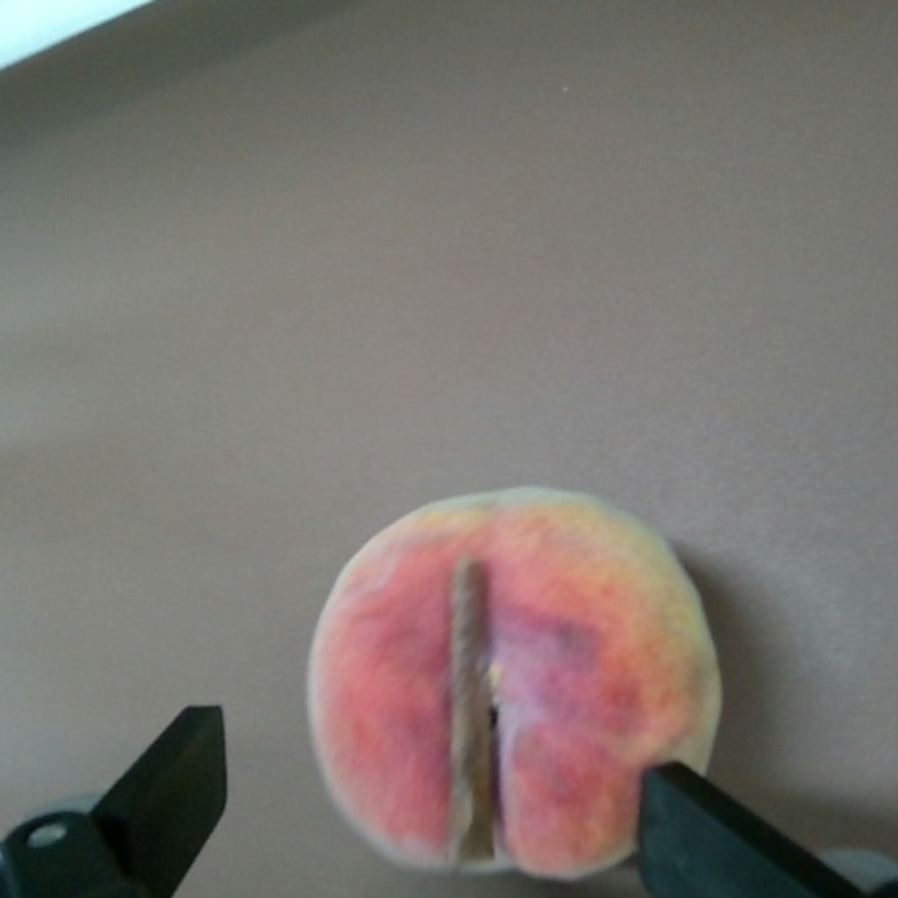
**To point my fingers straight at the peach located at (601, 679), up or down in my image?**
up

**Must the end effector translate rightward to align with the peach located at (601, 679)?**
Yes

